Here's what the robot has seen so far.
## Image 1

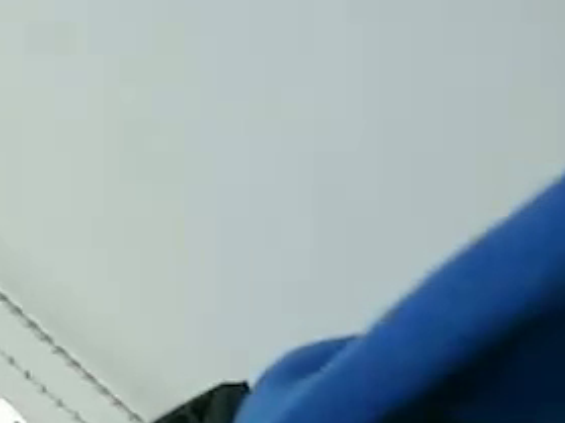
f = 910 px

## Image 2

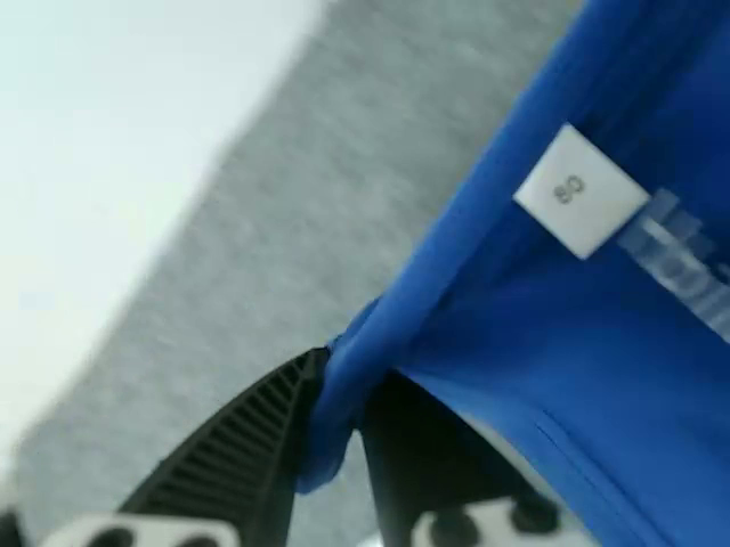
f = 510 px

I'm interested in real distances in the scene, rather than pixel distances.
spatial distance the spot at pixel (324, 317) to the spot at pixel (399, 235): 6.0 cm
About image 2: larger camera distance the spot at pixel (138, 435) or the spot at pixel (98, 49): The spot at pixel (138, 435)
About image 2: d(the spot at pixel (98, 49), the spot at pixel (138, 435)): 25.2 cm
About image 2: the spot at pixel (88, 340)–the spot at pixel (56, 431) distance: 10.2 cm
